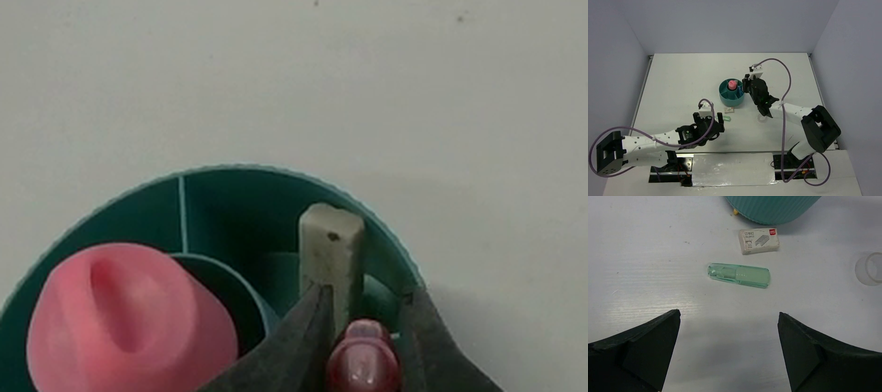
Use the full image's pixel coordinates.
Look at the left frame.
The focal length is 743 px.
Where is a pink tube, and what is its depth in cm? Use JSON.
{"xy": [128, 336], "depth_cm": 15.8}
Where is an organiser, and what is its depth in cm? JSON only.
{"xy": [198, 187], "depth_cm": 25.4}
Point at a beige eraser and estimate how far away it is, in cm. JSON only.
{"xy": [330, 242], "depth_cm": 23.7}
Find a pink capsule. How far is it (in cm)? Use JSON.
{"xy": [361, 383], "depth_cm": 12.1}
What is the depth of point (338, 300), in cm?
24.8
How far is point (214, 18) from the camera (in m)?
0.414
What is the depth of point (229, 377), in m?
0.096
